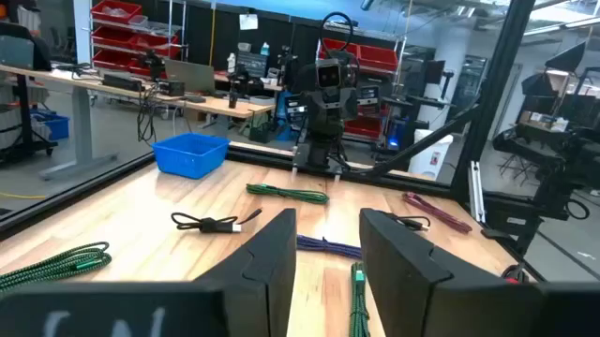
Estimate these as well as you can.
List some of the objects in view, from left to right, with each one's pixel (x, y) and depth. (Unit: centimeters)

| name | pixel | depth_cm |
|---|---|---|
| blue plastic bin | [58, 124] | 284.9 |
| green braided cable | [84, 258] | 33.3 |
| red plastic bin | [106, 36] | 408.1 |
| red plastic bin | [107, 59] | 413.1 |
| red plastic bin | [159, 44] | 428.4 |
| blue plastic bin | [193, 155] | 59.2 |
| laptop | [196, 78] | 220.8 |
| black cable | [208, 225] | 44.0 |
| purple braided cable | [304, 242] | 44.7 |
| green braided cable | [311, 197] | 61.0 |
| green braided cable | [359, 315] | 32.7 |
| red plastic bin | [379, 58] | 405.3 |
| dark red braided cable | [414, 199] | 68.6 |

